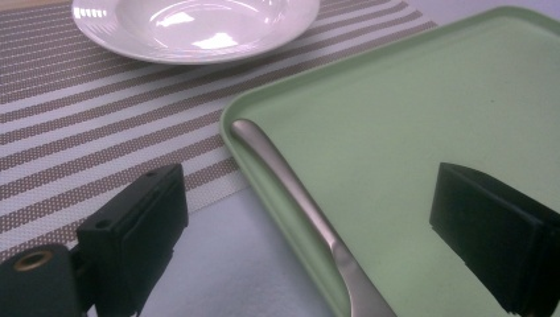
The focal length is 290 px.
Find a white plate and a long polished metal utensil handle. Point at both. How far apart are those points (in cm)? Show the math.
White plate: at (160, 31), depth ~ 26.6 cm
Long polished metal utensil handle: at (367, 304), depth ~ 13.8 cm
Difference across the image ~ 24.4 cm
Depth difference = 26.6 - 13.8 = 12.8 cm
Distance = sqrt(difference across the image**2 + depth difference**2) = sqrt(24.4**2 + 12.8**2) = 27.6 cm
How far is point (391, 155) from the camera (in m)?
0.196
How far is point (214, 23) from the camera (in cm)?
28.0
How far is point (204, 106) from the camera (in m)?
0.216
